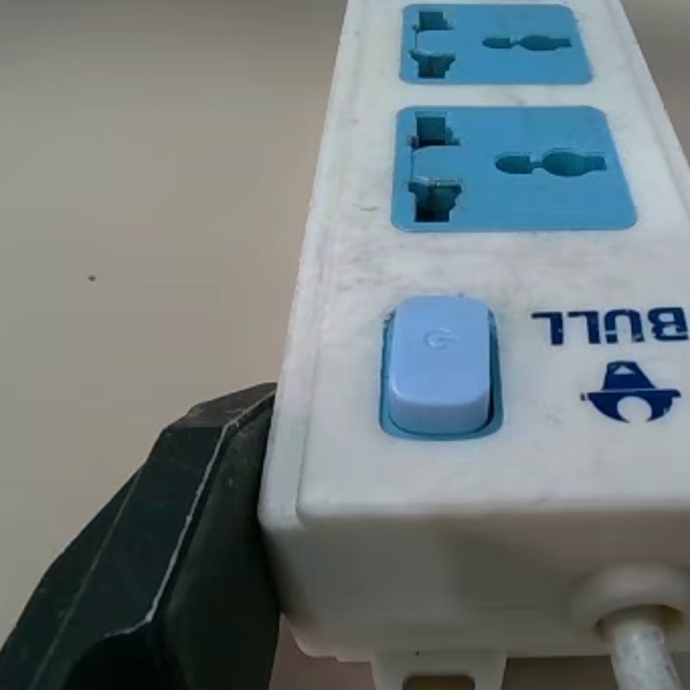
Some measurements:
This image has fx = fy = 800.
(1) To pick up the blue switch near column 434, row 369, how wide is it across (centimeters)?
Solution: 1 cm.
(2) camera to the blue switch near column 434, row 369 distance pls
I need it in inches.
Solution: 3 in.
